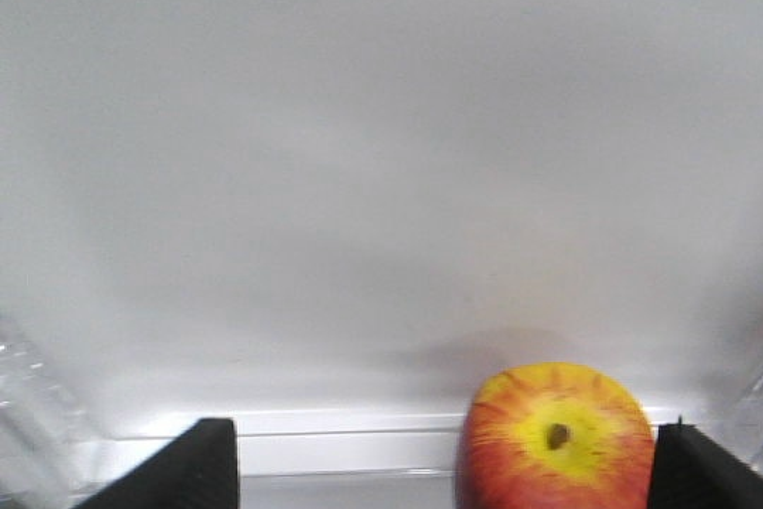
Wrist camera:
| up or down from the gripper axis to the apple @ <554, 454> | down |
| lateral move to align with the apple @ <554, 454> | 3.4 centimeters right |
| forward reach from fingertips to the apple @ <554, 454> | 8.5 centimeters |
